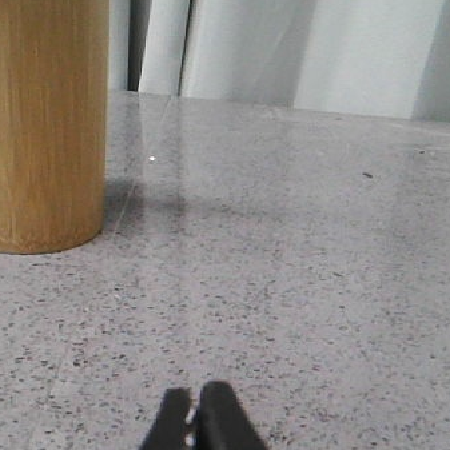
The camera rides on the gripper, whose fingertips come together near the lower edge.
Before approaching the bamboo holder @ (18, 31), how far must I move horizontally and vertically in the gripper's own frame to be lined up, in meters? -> It's 0.08m left and 0.06m up in the gripper's frame.
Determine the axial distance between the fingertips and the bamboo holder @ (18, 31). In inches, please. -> 8in in the pointing direction.
